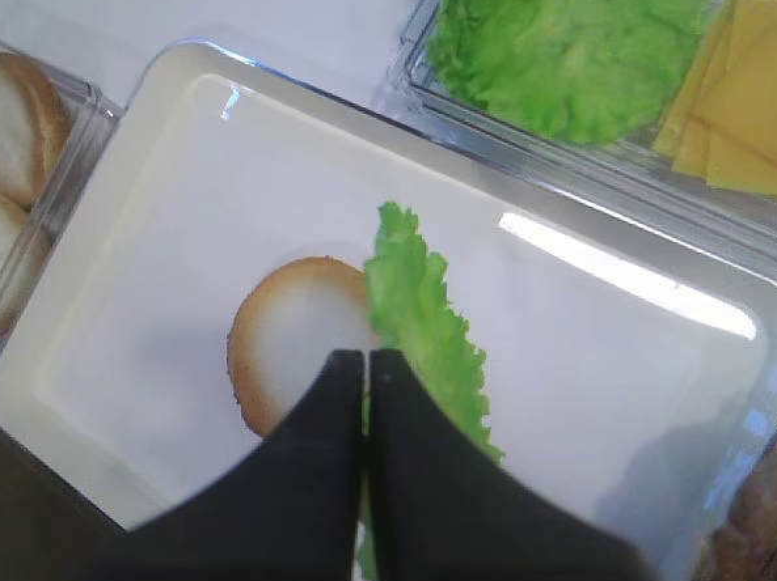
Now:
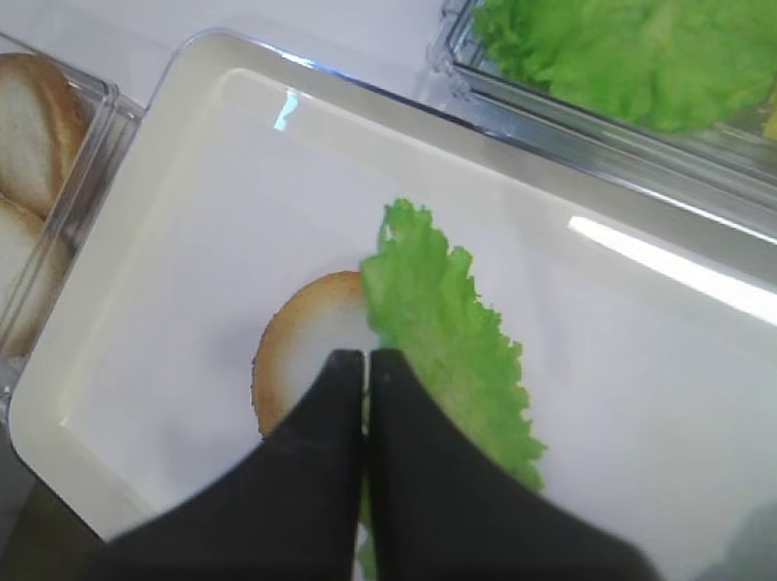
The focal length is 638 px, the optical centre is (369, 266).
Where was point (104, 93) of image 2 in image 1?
[86, 93]
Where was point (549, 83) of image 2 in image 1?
[487, 102]
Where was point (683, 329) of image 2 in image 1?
[591, 305]
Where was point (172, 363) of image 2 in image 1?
[148, 342]
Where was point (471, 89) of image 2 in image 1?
[423, 105]
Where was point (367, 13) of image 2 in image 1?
[330, 31]
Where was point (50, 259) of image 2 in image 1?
[32, 247]
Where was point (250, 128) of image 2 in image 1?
[222, 130]
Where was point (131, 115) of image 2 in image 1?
[110, 114]
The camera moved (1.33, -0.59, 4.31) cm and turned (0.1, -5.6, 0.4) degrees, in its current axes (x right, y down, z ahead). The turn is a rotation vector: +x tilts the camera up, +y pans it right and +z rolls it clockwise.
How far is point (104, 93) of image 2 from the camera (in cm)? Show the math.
Match in image 1: (86, 93)
Lens distortion: small
With the camera's turn undone = (86, 93) rotated by (-0.1, 5.6, -0.4) degrees = (157, 102)
Disparity in x = 157 - 104 = 53 px
Pixels from centre = 157 - 369 = -212 px
Depth = (focal length * move right - pixels from centre * move ahead) / disparity = (638 * 1.33 - (-212) * 4.31) / 53 = (848.54 - (-913.72)) / 53 = 1762.26 / 53 = 33.3 cm
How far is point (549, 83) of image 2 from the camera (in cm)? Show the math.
Match in image 1: (487, 102)
Lens distortion: small
With the camera's turn undone = (487, 102) rotated by (-0.1, 5.6, -0.4) degrees = (552, 98)
Disparity in y = 98 - 83 = 15 px
Pixels from centre = 98 - 266 = -168 px
Depth = (focal length * move down - pixels from centre * move ahead) / disparity = (638 * (-0.59) - (-168) * 4.31) / 15 = (-376.42 - (-724.08)) / 15 = 347.66 / 15 = 23.2 cm
